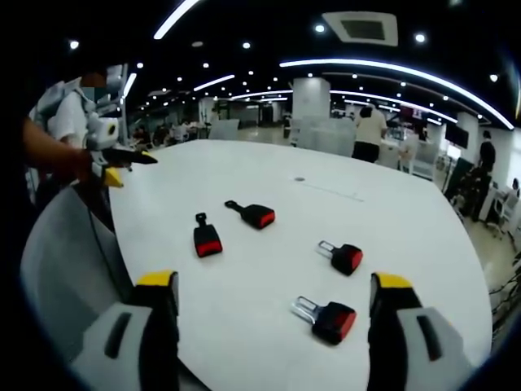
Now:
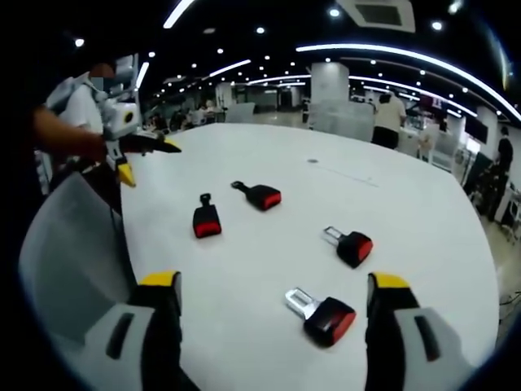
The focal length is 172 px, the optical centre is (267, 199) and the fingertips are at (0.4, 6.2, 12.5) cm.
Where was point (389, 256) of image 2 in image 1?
[380, 263]
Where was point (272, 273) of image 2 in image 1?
[275, 285]
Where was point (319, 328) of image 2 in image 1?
[326, 329]
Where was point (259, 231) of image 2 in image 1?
[257, 249]
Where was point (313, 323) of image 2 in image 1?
[320, 325]
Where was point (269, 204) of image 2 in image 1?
[264, 223]
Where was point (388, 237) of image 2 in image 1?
[376, 247]
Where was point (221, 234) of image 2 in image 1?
[222, 252]
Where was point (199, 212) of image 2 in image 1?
[198, 231]
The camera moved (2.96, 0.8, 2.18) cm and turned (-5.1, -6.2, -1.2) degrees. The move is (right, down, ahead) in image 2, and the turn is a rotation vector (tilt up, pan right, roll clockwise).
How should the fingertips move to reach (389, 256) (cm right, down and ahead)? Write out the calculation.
Same point in image 1: (380, 263)
Lens distortion: too large to triangulate
Estimated depth ≈ 22.3 cm
Right of the camera ≈ 20.5 cm
Down from the camera ≈ 9.5 cm
Offset = (right, down, depth) - fingertips = (20.5, 9.5, 22.3) - (0.4, 6.2, 12.5) = (20.1, 3.3, 9.8) cm
Between the fingers? no
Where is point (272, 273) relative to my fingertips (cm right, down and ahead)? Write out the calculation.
Same point in image 1: (275, 285)
Lens distortion: small
Without the rotation = (275, 285) rotated by (5.1, 6.2, 1.2) degrees = (292, 268)
Shift in x = 292 - 272 = 20 px
Pixels from centre = 292 - 267 = 25 px
Depth = (focal length × move right - pixels from centre × move ahead) / shift = (172 × 2.96 - 25 × 2.18) / 20 = (509.12 - 54.5) / 20 = 454.62 / 20 = 22.7 cm
Right of the camera ≈ 0.7 cm
Down from the camera ≈ 10.4 cm
Offset = (right, down, depth) - fingertips = (0.7, 10.4, 22.7) - (0.4, 6.2, 12.5) = (0.3, 4.2, 10.2) cm
Between the fingers? no
